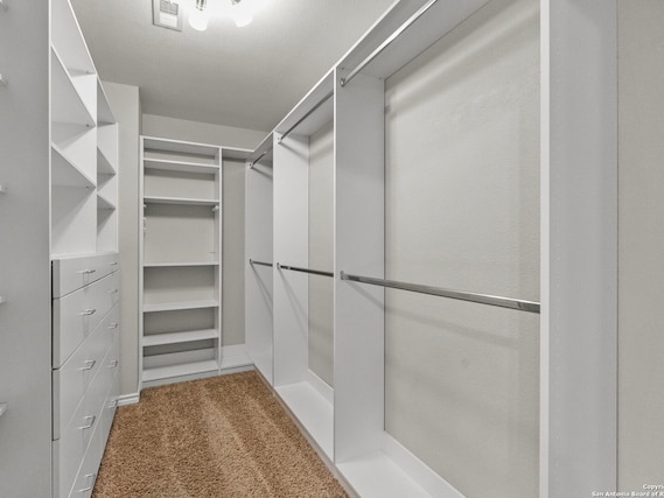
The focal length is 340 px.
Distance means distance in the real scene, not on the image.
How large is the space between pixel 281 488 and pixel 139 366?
1.66 m

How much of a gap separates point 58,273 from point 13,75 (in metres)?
0.67

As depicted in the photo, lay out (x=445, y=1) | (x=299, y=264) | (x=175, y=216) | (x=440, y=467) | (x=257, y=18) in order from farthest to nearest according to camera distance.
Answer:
(x=175, y=216)
(x=299, y=264)
(x=257, y=18)
(x=440, y=467)
(x=445, y=1)

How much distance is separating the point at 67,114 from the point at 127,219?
1074 millimetres

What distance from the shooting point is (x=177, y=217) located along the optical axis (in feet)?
10.8

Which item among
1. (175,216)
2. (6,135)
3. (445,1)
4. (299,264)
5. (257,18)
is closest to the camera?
(6,135)

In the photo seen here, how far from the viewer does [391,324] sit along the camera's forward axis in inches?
70.6

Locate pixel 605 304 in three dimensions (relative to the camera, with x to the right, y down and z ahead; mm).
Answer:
(684, 141, 885)

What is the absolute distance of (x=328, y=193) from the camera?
250cm

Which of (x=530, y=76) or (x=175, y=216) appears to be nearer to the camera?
(x=530, y=76)

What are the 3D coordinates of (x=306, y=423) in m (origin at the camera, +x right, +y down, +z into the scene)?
(-0.17, 1.11, 2.15)

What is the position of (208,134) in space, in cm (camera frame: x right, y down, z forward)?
(-126, -116, 342)

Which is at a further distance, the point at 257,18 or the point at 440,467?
the point at 257,18

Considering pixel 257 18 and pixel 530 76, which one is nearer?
pixel 530 76

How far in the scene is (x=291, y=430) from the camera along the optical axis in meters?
2.21

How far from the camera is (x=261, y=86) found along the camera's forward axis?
2680 millimetres

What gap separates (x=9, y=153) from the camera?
1.09m

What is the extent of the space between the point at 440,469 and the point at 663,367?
1.01 meters

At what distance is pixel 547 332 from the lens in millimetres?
822

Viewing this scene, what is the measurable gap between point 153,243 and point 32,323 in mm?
2233

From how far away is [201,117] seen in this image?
3251mm

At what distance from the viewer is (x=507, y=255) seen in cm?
124

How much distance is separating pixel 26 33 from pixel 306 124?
1604 millimetres
